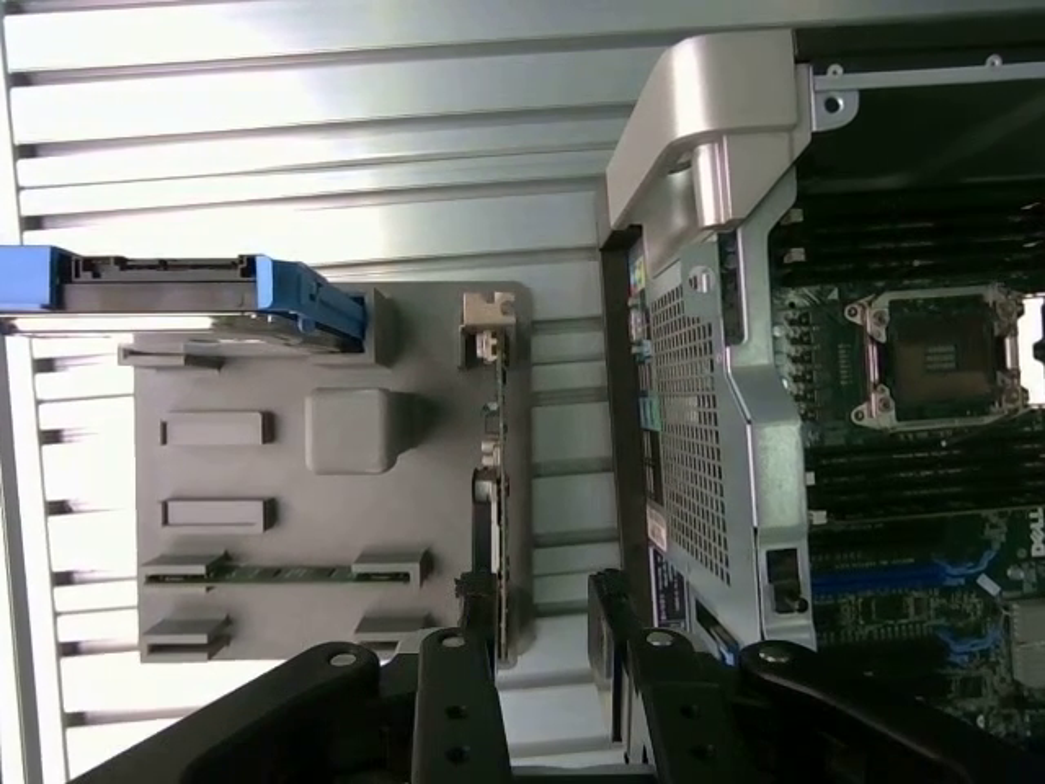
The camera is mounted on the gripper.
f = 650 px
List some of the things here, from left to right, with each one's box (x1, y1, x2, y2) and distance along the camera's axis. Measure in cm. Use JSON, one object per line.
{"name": "gray parts tray", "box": [136, 283, 532, 660], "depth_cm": 35.2}
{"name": "green motherboard", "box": [771, 183, 1045, 748], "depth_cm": 34.4}

